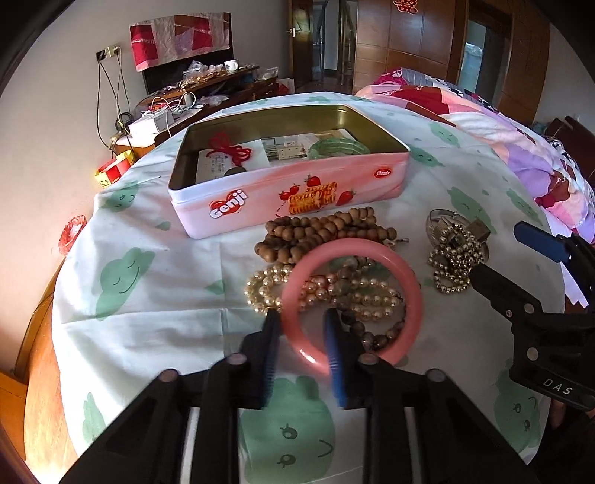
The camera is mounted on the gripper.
- farther object (point [334, 310] | point [453, 213]): Point [453, 213]
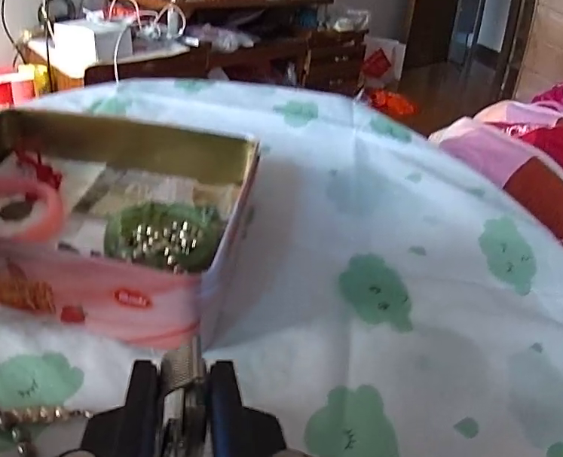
- farther object (point [71, 266] | point [427, 85]): Point [427, 85]
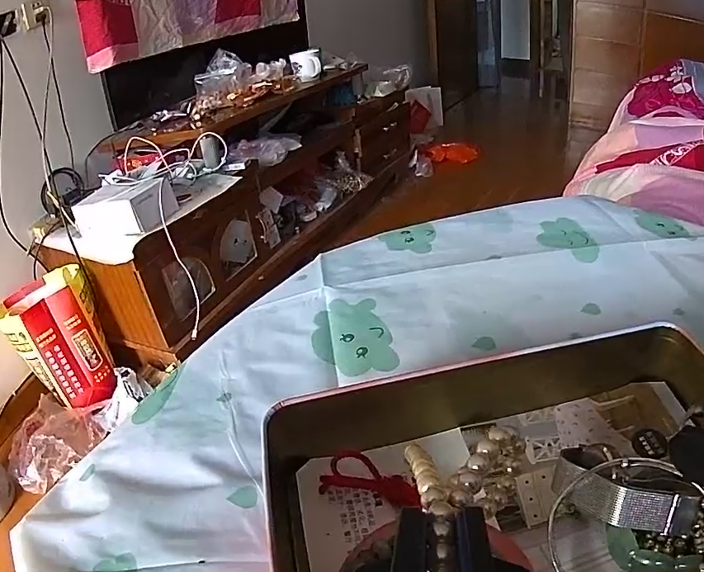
- farther object (point [232, 109] | point [245, 350]): Point [232, 109]
